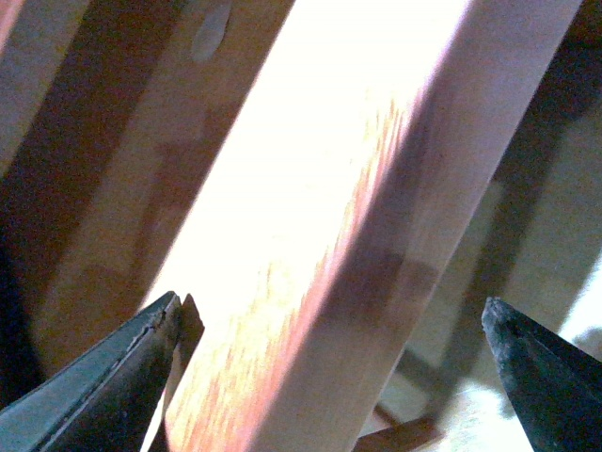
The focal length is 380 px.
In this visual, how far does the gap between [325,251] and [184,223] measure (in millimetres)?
83

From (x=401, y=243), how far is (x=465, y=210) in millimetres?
25

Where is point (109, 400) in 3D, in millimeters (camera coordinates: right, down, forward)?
(-35, 31, 68)

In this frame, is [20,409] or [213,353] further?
[213,353]

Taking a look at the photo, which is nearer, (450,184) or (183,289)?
(450,184)

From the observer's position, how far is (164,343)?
8.7 centimetres

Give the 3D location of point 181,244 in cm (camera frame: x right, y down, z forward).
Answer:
(-3.8, 0.4, 11.9)

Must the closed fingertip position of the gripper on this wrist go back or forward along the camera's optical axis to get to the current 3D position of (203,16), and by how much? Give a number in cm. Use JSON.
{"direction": "forward", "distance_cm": 6.6}

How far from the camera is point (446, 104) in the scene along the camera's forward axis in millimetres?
70

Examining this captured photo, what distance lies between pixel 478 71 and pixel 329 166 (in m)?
0.04

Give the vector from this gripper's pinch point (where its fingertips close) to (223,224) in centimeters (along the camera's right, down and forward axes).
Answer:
(-3.0, -2.3, 0.0)

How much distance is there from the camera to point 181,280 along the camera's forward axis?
11.1cm

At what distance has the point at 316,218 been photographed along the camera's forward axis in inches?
2.76

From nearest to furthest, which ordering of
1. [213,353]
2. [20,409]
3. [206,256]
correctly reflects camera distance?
[20,409], [213,353], [206,256]

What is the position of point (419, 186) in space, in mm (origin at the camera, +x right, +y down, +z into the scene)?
(23, -9, 73)

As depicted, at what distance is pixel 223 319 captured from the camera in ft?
0.27

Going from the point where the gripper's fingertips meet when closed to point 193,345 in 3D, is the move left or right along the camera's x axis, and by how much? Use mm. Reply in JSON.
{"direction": "left", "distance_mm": 35}

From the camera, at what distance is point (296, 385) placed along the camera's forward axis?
0.07 metres

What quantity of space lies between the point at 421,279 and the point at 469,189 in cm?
2.4

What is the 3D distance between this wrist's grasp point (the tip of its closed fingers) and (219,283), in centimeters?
3.2

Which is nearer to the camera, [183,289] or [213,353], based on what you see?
[213,353]

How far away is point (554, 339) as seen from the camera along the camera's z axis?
3.28 inches

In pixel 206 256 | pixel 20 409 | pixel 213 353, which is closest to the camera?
pixel 20 409

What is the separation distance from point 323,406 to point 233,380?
19 mm

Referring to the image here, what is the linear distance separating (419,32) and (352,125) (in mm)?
20

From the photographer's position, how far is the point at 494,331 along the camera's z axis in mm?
100

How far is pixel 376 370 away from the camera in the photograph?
0.09 meters
